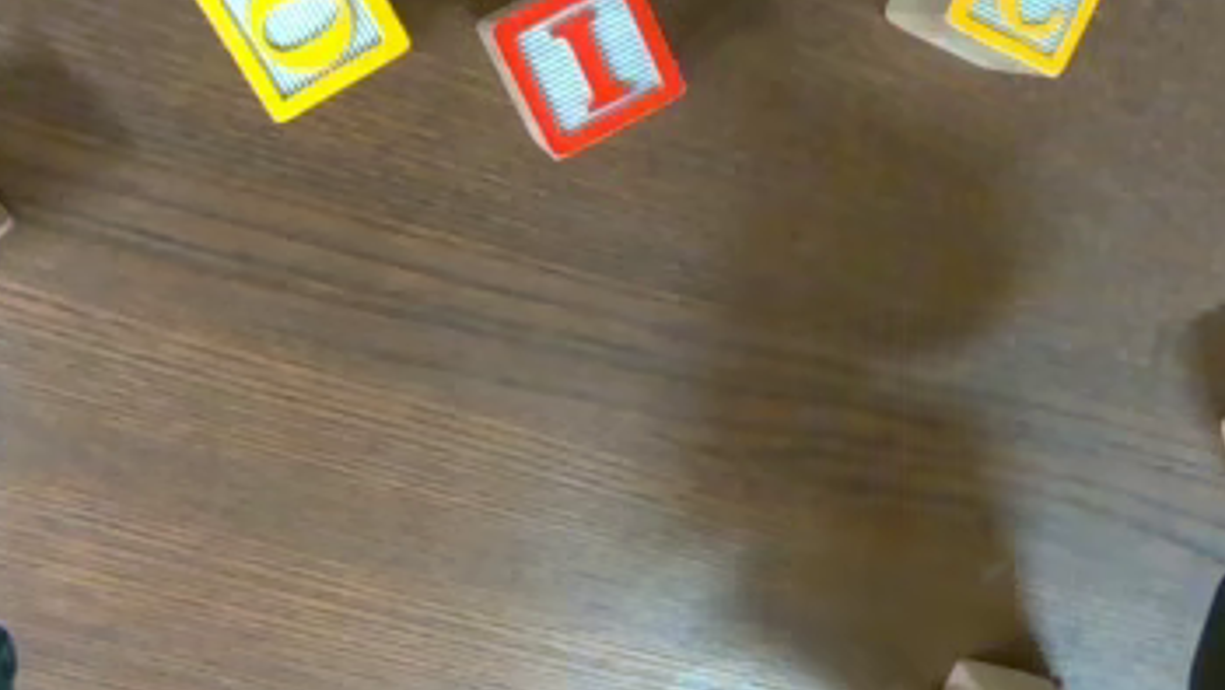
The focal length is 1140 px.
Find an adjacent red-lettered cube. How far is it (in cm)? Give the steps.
Location: (579, 47)
Edge pixels: (511, 96), (655, 24)
Size in the image = √((655 − 511)² + (96 − 24)²) = 161 px
Real size ≈ 3.1 cm
Depth = focal length × real size ÷ size in the image = 1140 × 3.1 ÷ 161 = 22.0 cm
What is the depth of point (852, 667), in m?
0.298
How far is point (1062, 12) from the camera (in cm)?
23.4
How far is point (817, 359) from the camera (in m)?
0.277
